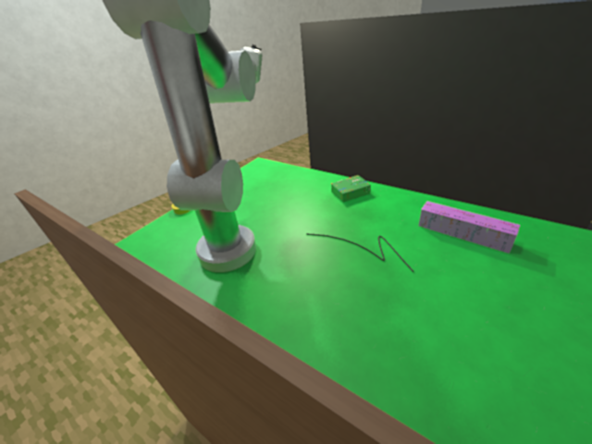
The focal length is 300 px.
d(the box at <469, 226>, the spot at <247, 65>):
59.7 centimeters
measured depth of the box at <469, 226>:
63.4 centimeters
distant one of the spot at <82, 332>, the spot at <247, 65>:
The spot at <82, 332>
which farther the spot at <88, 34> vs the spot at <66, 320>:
The spot at <88, 34>
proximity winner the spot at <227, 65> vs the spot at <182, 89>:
The spot at <182, 89>
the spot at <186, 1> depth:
40.8 centimeters
